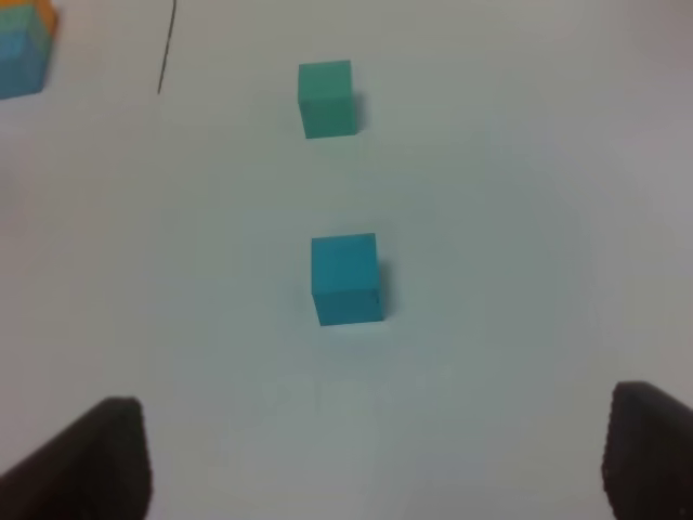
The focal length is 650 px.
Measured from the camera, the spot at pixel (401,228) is 452 mm away.
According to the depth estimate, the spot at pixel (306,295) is 423 mm from the camera.
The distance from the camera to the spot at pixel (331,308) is 390 mm.
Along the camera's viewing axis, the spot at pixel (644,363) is 376 mm out.
